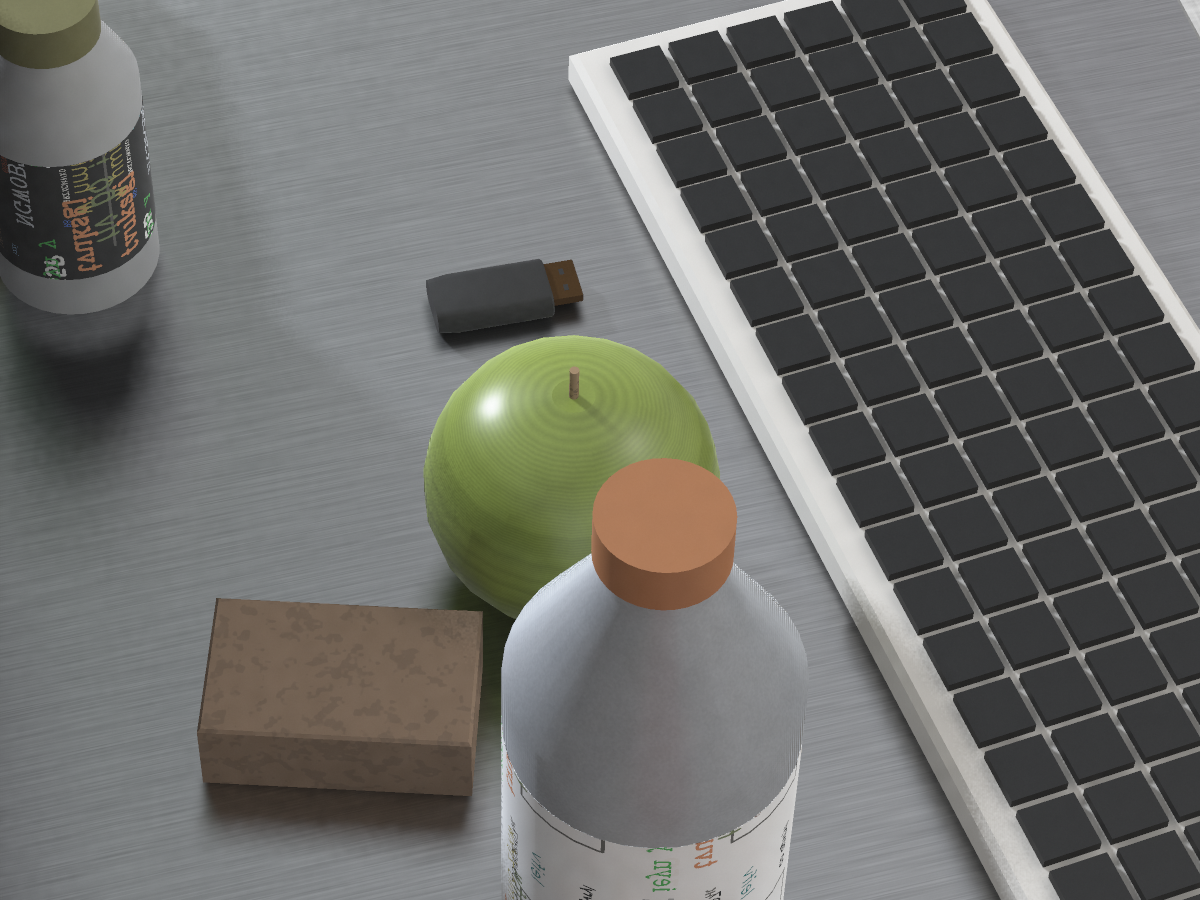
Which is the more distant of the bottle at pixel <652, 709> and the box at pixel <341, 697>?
box

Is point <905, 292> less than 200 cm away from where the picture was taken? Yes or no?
yes

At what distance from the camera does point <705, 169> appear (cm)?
100.3

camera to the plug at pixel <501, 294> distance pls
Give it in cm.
98.3

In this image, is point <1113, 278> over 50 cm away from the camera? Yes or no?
yes

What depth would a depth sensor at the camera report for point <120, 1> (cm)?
106.6

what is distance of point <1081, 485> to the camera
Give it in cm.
93.3

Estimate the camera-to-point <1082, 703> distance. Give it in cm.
88.8

